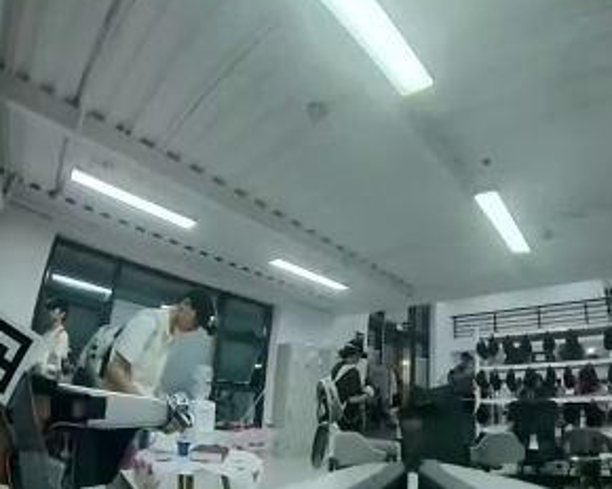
Seen from the camera, point (385, 161) lies at a depth of 8.4 feet.
The camera sees point (416, 270) at a depth of 14.3 feet.
Seen from the camera, point (461, 262) lies at a depth of 12.7 feet.
Of point (477, 450) and point (395, 197), the lower depth value goes to point (477, 450).
Point (176, 64) and point (477, 450) sit about 11.2 feet from each other.
Measured point to point, point (416, 270) and point (366, 454) are 9.6 feet apart.
Point (176, 64) appears at a camera distance of 6.8 feet.
The camera is separated from point (366, 454) by 6.5 feet.
